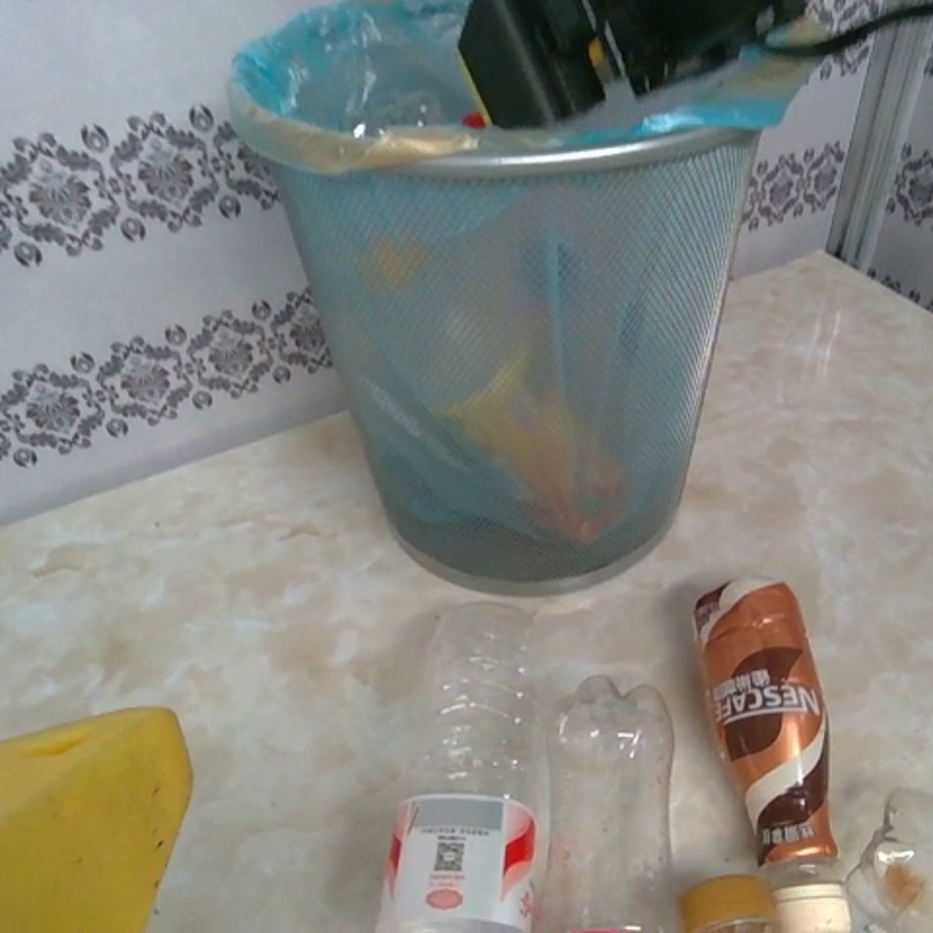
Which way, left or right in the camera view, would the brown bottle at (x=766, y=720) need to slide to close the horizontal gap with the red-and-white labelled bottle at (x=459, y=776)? left
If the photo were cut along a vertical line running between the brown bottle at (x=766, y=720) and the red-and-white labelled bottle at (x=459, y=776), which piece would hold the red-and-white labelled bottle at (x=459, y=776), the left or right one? left
